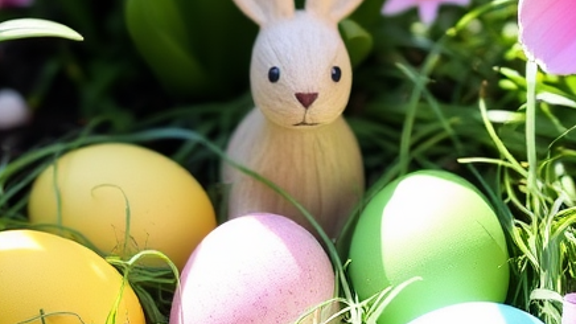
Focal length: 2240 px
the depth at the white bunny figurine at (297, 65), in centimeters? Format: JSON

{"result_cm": 62.7}

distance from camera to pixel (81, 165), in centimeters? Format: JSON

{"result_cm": 65.7}

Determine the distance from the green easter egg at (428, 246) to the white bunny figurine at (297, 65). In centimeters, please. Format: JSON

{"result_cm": 6.2}

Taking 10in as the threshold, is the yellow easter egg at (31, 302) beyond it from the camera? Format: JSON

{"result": true}

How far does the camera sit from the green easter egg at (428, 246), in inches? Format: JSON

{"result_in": 24.4}

